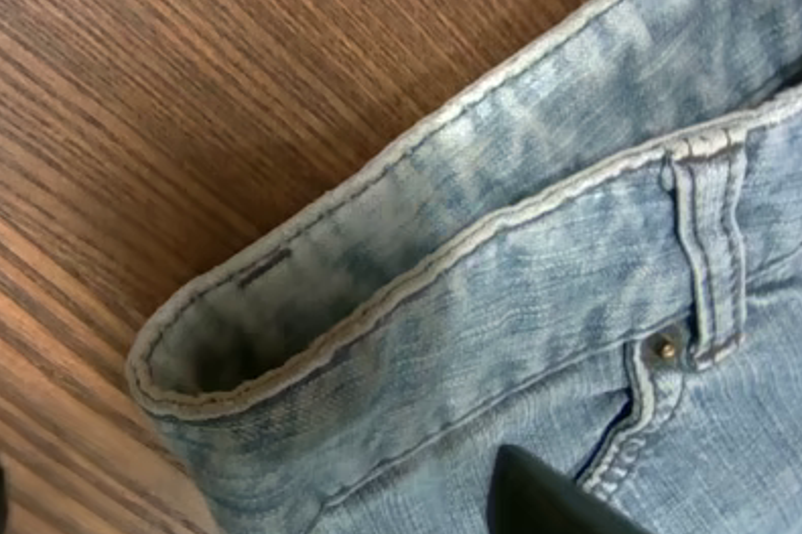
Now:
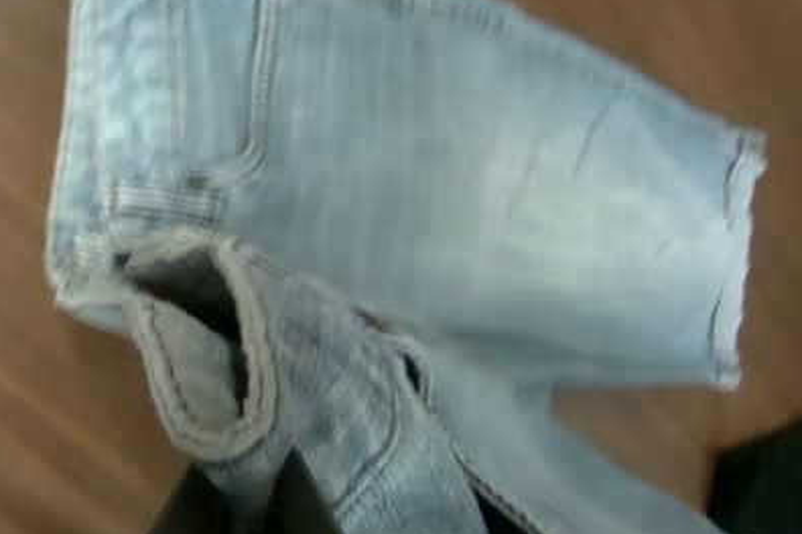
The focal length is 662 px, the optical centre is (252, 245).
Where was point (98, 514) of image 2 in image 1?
out of view
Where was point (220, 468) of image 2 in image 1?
on the gripper
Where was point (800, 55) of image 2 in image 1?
out of view
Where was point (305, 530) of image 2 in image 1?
on the gripper
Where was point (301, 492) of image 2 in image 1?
on the gripper
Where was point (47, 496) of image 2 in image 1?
out of view
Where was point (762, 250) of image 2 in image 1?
out of view
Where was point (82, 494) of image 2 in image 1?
out of view
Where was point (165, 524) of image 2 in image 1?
on the gripper
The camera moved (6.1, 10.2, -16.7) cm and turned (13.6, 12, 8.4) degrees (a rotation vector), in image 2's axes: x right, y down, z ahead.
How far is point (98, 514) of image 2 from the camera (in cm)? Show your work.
Same point in image 1: out of view, so can't triangulate
Depth ≈ 30.2 cm
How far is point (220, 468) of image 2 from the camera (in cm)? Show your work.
Same point in image 1: it moves with the camera, so can't triangulate
Depth ≈ 8.3 cm
